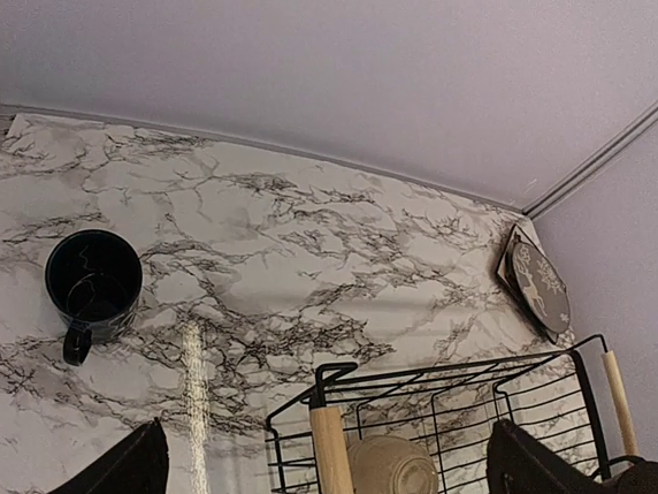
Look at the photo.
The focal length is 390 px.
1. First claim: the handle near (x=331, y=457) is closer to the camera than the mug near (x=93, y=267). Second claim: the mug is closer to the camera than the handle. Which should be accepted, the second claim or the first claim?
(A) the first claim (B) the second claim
A
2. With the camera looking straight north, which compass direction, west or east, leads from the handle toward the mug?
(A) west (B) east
A
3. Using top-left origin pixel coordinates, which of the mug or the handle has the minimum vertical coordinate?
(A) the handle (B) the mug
B
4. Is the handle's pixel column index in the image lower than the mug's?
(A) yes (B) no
B
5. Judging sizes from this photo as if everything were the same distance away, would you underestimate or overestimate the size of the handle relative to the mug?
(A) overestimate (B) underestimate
A
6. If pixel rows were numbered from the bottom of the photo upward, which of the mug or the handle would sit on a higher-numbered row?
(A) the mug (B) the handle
A
